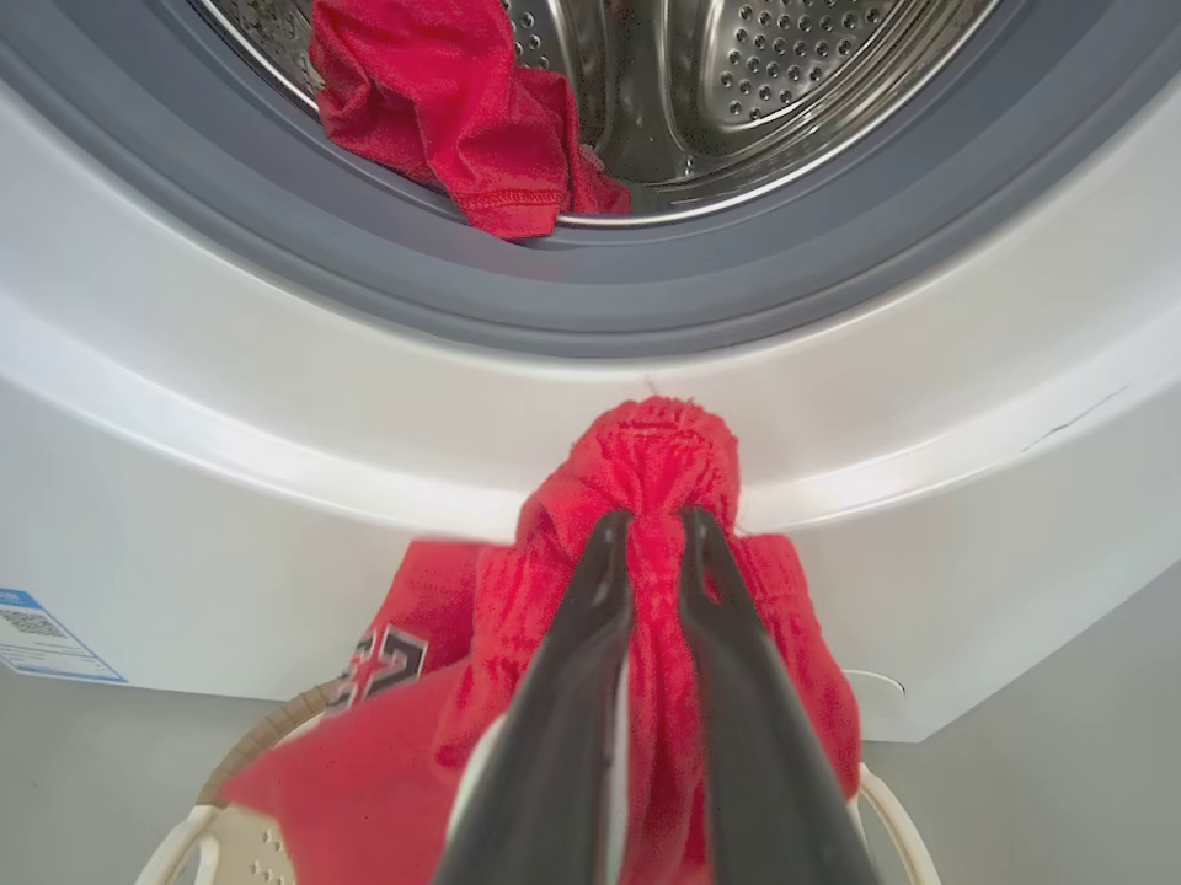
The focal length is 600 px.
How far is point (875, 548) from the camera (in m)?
0.247
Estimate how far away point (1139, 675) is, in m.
0.525
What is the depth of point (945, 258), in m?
0.174
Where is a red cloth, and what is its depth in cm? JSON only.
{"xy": [460, 118], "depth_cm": 20.2}
